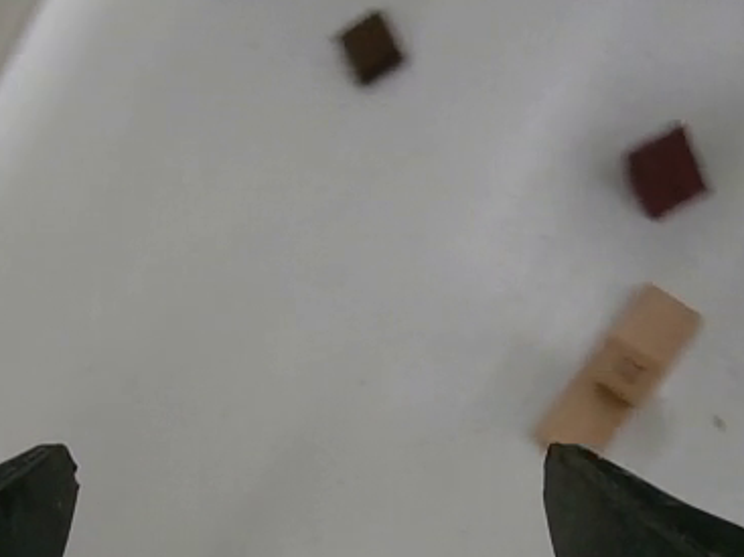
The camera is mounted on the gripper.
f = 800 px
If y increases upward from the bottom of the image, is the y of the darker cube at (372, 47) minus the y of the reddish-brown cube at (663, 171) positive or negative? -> Positive.
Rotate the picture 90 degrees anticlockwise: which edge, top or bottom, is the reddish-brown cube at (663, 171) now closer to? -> Top.
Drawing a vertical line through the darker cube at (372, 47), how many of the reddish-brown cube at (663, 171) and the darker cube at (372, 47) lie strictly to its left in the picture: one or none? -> None.
